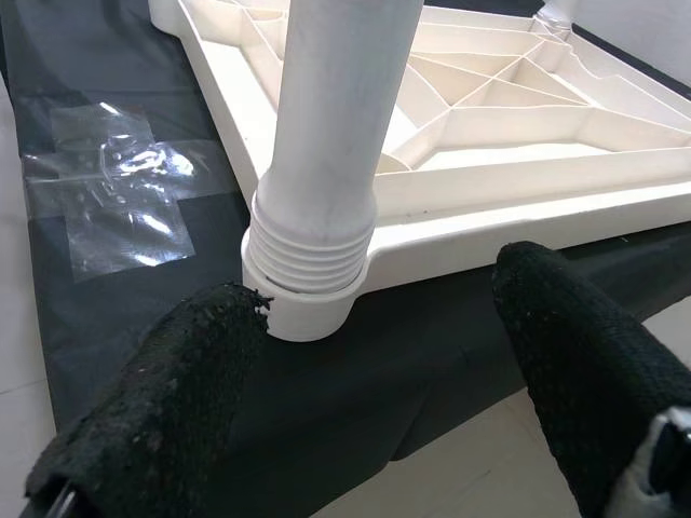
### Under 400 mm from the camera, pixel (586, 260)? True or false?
true

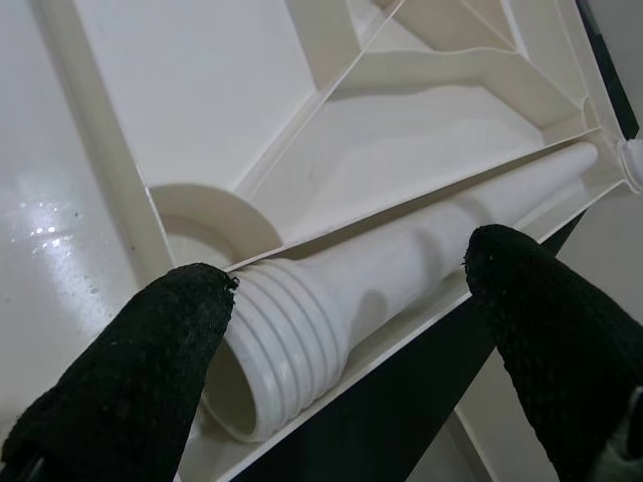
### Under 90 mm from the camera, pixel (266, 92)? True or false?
false

